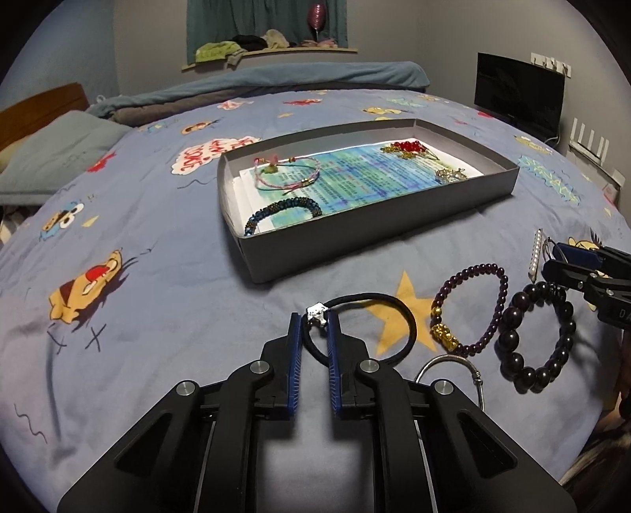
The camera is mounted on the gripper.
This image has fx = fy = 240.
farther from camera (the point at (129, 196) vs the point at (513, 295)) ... the point at (129, 196)
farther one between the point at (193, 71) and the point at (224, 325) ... the point at (193, 71)
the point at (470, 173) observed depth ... 0.238m
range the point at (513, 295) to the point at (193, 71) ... 2.462m
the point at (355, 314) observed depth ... 0.127m
